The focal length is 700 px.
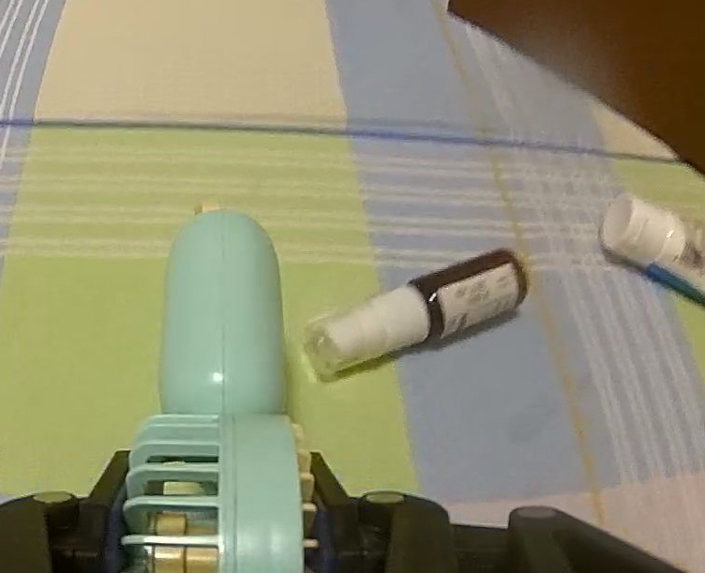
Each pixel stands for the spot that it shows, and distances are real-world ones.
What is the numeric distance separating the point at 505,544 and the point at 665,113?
332 mm

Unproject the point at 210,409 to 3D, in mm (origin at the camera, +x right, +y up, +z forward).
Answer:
(-30, -26, 146)

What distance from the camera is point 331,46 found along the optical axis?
1.164 feet

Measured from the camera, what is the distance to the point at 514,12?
1.222ft

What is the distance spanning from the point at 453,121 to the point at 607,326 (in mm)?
126

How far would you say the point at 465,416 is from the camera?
0.818 feet

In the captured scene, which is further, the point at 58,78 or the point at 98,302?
the point at 58,78

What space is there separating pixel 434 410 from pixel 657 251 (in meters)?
0.13

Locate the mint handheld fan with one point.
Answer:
(220, 415)

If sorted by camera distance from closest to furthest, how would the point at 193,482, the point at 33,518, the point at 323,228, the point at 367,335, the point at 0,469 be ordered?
the point at 33,518 → the point at 193,482 → the point at 0,469 → the point at 367,335 → the point at 323,228

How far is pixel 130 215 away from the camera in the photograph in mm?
268

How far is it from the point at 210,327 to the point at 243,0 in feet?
0.89

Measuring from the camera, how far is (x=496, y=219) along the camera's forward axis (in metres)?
0.31

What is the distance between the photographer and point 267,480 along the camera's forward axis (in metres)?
0.11

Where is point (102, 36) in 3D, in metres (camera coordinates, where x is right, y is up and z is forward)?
(-0.124, 0.130, 0.326)

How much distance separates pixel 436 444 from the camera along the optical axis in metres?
0.24

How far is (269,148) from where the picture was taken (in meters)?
0.30

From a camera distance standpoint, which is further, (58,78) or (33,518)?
(58,78)
